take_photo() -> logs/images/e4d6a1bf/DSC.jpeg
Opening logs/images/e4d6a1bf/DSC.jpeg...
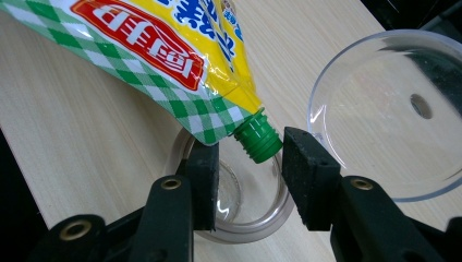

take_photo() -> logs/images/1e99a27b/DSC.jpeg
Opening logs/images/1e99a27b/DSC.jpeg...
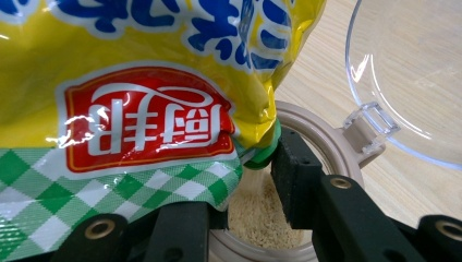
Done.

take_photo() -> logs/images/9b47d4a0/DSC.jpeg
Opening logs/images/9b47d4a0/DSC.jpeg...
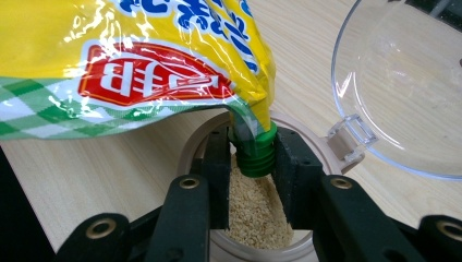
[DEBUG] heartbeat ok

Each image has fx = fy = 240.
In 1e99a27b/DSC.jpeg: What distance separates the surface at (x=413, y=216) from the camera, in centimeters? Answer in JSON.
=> {"estimate_cm": 18.7}
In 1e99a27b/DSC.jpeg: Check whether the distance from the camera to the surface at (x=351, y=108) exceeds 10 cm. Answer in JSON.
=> {"estimate": true}
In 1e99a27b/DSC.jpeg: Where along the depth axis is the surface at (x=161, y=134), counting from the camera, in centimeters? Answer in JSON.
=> {"estimate_cm": 6.6}
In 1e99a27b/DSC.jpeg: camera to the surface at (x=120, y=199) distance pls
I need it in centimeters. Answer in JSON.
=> {"estimate_cm": 6.3}
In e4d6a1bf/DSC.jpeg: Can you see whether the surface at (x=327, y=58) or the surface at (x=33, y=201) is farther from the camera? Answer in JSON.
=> {"estimate": "surface at (x=327, y=58)"}
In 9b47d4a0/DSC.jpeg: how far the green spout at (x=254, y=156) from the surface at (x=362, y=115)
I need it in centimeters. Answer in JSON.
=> {"estimate_cm": 6.3}
